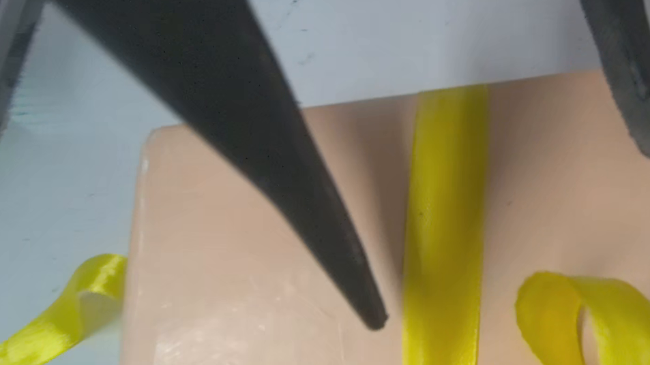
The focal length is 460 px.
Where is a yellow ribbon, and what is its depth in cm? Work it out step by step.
Pixel: (442, 270)
Endpoints: (402, 294), (480, 297)
Apparent size = √((480 - 402)² + (297 - 294)²) = 78 px
Physical size ≈ 1.8 cm
Depth = focal length · physical size / apparent size = 460 · 1.8 / 78 = 10.6 cm
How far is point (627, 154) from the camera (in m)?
0.115
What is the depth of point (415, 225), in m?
0.112
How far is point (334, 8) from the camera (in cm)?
22.5
